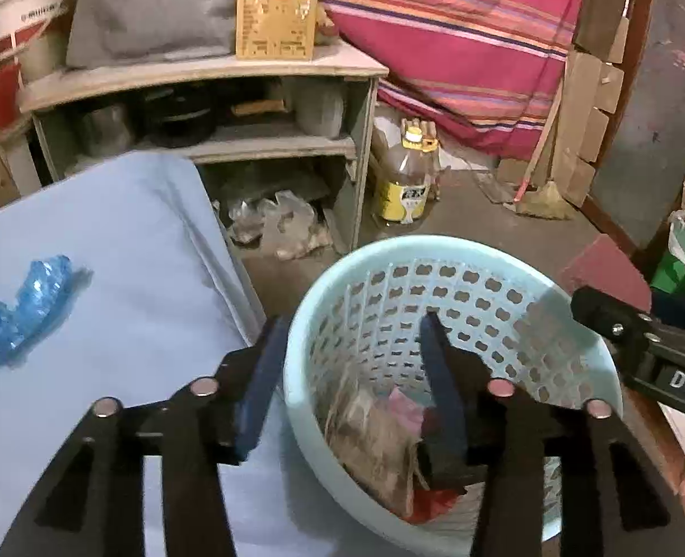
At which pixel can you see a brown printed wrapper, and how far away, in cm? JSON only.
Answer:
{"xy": [374, 435], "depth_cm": 30.8}

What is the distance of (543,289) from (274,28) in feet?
1.971

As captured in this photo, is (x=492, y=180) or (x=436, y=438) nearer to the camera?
(x=436, y=438)

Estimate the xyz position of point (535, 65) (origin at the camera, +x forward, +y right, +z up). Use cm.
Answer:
(98.2, 74.3, 78.8)

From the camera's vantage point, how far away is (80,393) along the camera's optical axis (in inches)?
6.90

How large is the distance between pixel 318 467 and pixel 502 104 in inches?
53.11

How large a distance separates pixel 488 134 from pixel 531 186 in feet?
1.089

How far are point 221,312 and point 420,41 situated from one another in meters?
1.007

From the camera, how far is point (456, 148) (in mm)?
1281

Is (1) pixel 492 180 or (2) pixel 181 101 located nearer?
(2) pixel 181 101

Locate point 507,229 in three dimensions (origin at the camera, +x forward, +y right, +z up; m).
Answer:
(1.187, 0.620, 0.172)

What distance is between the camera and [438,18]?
2.606 ft

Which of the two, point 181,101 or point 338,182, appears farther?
point 338,182

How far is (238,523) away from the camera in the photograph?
14.4 centimetres

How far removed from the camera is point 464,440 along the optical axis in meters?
0.068

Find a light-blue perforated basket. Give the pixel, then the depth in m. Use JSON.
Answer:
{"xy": [464, 273], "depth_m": 0.304}

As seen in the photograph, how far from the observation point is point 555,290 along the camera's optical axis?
0.854 feet

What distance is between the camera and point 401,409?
38.7 centimetres

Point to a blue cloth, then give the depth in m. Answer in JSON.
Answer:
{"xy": [127, 239], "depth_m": 0.274}

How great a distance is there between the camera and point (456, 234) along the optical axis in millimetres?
1132
